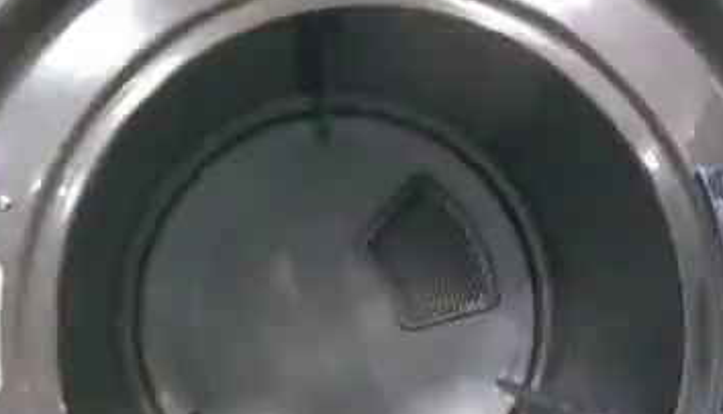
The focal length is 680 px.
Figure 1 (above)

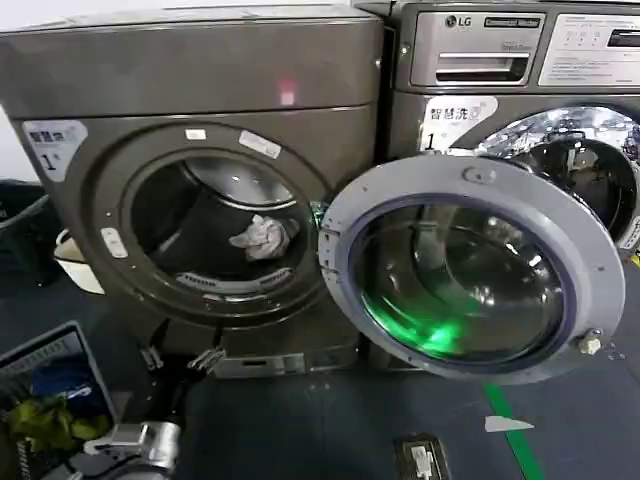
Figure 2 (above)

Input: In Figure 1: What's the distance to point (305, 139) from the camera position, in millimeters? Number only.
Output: 201
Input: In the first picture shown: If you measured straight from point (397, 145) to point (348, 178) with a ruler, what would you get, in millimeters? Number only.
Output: 17
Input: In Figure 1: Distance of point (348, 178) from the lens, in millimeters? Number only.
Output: 202
